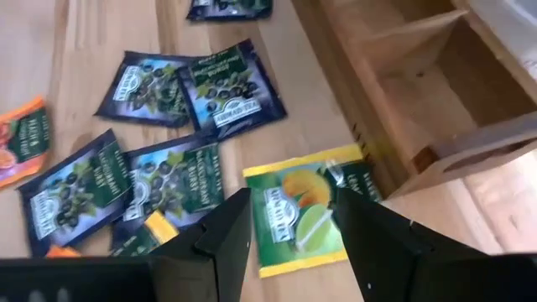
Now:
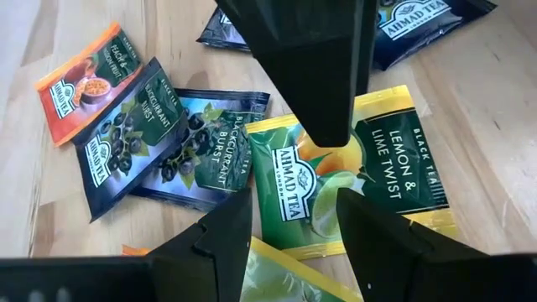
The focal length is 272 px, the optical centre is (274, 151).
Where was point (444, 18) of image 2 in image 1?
[254, 117]
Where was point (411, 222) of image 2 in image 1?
on the gripper
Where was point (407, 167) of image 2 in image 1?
hidden
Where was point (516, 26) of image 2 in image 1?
[294, 127]
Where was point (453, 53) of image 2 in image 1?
[255, 141]
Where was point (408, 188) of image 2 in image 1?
hidden
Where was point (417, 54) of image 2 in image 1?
[234, 138]
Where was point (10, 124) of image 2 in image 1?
out of view
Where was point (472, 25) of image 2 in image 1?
[271, 122]
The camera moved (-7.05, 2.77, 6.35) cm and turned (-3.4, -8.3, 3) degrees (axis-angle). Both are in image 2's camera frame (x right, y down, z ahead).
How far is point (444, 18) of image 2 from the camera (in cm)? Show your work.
Match in image 1: (254, 117)
Lens distortion: small
Without the rotation = (254, 117) rotated by (3.4, 8.3, -3) degrees = (291, 101)
Shift in x = 291 − 444 = -153 px
Pixels from centre = 291 − 274 = 17 px
Depth = (focal length × move right − pixels from centre × move ahead) ÷ shift = (272 × (-7.05) − 17 × 6.35) ÷ (-153) = (-1917.6 − 107.95) ÷ (-153) = -2025.55 ÷ (-153) = 13.2 cm
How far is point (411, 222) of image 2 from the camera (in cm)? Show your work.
Match in image 1: it moves with the camera, so can't triangulate
Depth by eye ≈ 7.3 cm
